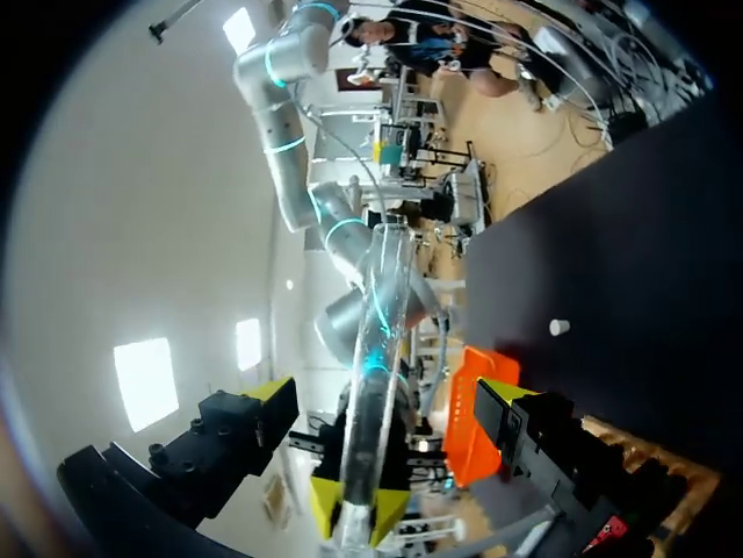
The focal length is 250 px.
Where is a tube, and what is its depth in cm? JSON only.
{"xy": [390, 252], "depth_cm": 11.6}
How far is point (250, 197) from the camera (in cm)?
273.6
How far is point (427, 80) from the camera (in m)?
3.40
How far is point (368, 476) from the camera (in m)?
0.10
